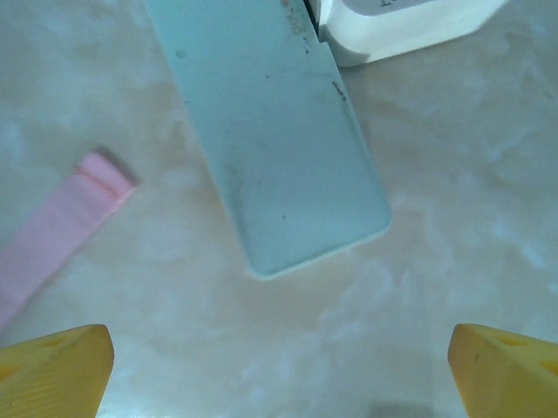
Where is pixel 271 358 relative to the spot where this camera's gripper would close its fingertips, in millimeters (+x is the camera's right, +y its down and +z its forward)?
(-4, 36, 73)

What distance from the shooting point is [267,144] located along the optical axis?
137mm

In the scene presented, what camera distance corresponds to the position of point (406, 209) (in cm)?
16.6

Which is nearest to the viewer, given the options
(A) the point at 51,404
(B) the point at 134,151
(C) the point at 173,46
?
(A) the point at 51,404

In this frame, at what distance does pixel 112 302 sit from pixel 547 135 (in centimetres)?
22.7

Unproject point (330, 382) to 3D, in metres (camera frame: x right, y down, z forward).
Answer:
(0.025, 0.084, 0.168)

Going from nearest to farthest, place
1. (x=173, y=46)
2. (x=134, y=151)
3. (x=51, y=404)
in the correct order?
(x=51, y=404)
(x=173, y=46)
(x=134, y=151)

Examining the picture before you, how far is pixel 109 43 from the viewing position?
158mm

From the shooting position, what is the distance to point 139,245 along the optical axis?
0.532 ft

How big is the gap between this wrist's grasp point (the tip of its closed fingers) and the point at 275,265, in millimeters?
47

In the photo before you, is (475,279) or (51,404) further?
(475,279)

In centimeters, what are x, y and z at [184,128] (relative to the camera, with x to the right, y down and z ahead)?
(-4.5, -4.0, 16.1)

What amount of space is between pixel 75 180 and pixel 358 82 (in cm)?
14.2

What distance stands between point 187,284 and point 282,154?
3.05 inches

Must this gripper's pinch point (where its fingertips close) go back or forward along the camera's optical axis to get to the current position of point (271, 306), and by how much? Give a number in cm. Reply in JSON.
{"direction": "forward", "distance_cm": 7.2}

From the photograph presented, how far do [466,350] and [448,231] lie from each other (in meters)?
0.09

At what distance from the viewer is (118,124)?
160 millimetres

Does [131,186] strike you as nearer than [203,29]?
No

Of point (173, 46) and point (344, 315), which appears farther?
point (344, 315)

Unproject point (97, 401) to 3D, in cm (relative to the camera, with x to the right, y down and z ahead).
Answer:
(-4.7, 4.8, 8.7)

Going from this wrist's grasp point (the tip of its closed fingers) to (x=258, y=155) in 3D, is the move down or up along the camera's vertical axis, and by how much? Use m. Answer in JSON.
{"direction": "up", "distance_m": 0.058}

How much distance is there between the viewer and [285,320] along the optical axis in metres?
0.17

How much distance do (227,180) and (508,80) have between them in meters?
0.14

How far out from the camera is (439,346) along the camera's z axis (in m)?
0.17

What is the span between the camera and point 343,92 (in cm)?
14.0

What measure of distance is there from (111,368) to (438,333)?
0.15 m

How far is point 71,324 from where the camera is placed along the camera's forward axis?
162mm
